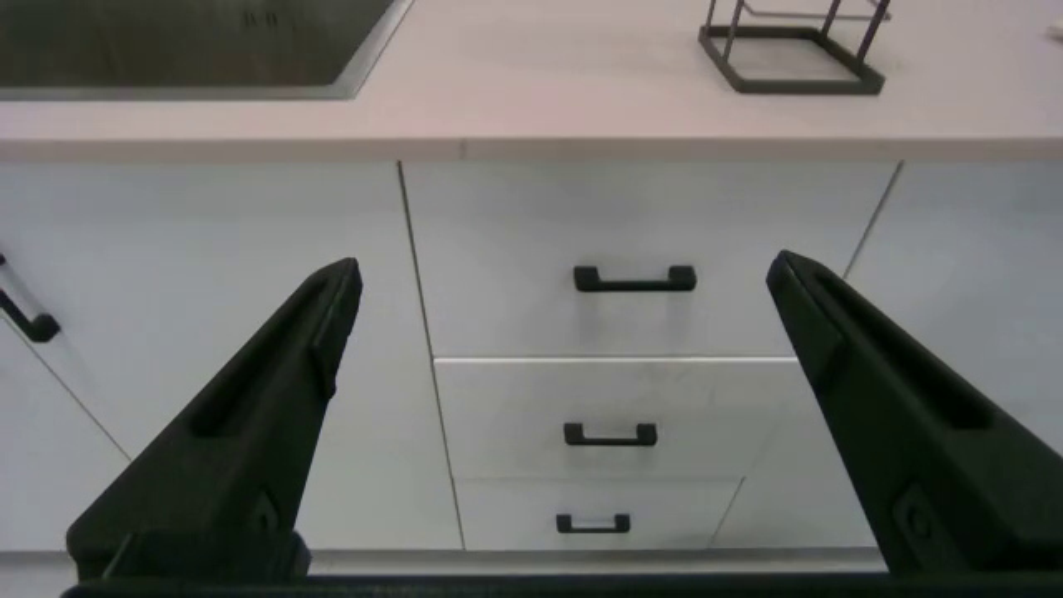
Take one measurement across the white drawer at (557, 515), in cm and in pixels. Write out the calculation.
Physical span ≈ 35.9 cm
Endpoints: (462, 516), (723, 514)
Span in pixels = √((723 - 462)² + (516 - 514)²) = 261 px
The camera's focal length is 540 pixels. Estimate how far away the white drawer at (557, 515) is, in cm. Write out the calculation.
Distance from the camera = focal length · physical span / span in pixels = 540 · 35.9 / 261 = 74.3 cm
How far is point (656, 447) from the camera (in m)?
0.625
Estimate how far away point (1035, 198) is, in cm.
39.8
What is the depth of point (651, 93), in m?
0.411
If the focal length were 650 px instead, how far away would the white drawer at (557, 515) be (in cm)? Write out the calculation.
Distance from the camera = focal length · physical span / span in pixels = 650 · 35.9 / 261 = 89.4 cm
